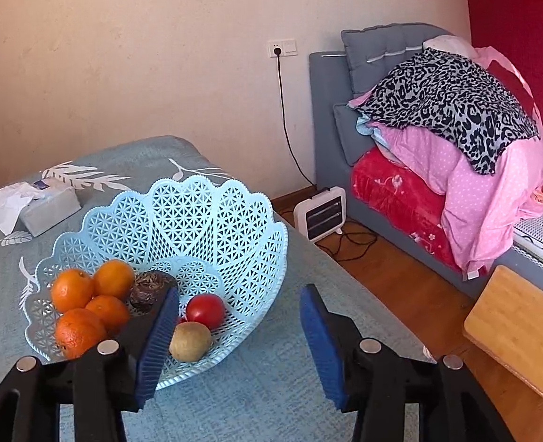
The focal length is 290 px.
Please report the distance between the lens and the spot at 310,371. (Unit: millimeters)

165mm

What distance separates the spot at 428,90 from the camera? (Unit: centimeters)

109.6cm

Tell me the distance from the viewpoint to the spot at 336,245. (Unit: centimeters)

141.3cm

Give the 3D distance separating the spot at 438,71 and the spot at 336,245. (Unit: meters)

1.022m

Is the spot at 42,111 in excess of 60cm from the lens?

yes

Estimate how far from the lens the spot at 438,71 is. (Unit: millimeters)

1102mm

